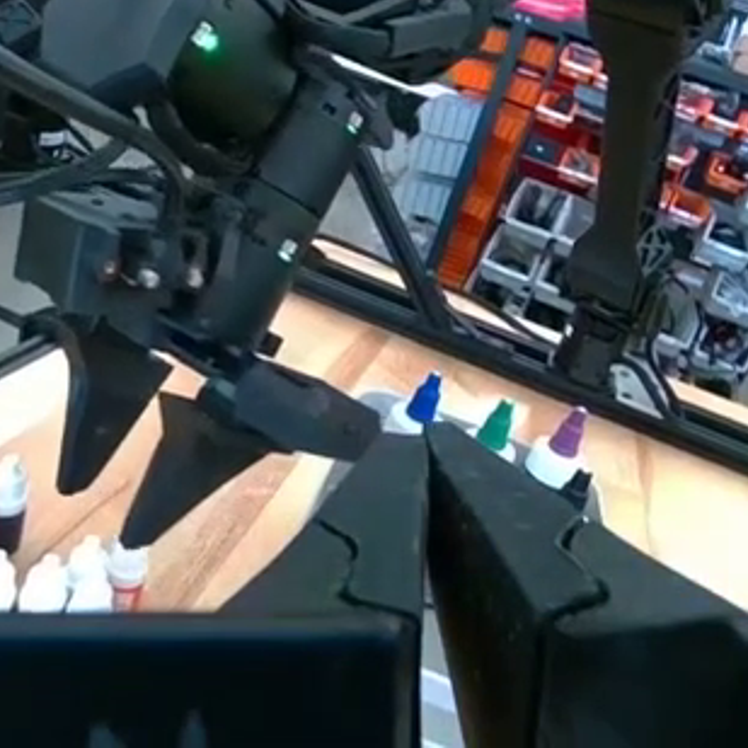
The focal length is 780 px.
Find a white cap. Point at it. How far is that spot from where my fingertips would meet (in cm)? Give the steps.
Where the fingertips would meet: at (420, 448), depth ~ 10.9 cm
White cap: at (6, 492), depth ~ 34.2 cm
Ahead = object depth - fingertip depth = 34.2 - 10.9 = 23.3 cm
Right of the fingertips ~ -15.9 cm
Down from the fingertips ~ 6.0 cm
Straight-line distance = sqrt(ahead**2 + right**2 + down**2) = sqrt(23.3**2 + (-15.9)**2 + 6.0**2) = 28.8 cm
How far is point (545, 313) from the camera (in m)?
2.268
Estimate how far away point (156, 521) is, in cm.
30.7
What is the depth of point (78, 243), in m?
0.256
